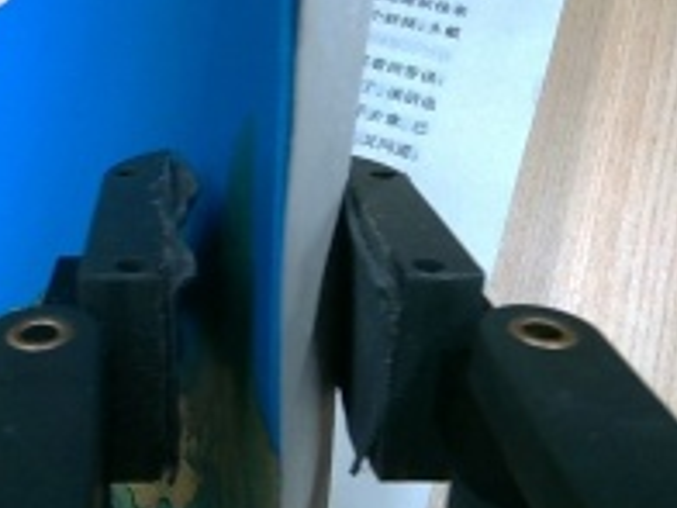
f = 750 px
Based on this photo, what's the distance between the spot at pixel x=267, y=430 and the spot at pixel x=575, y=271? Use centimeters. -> 11.0cm.
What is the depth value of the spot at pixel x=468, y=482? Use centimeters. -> 8.3cm.
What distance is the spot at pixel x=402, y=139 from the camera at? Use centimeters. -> 18.5cm.
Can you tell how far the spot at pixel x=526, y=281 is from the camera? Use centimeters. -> 17.4cm.
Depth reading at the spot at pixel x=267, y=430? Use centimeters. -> 8.5cm.
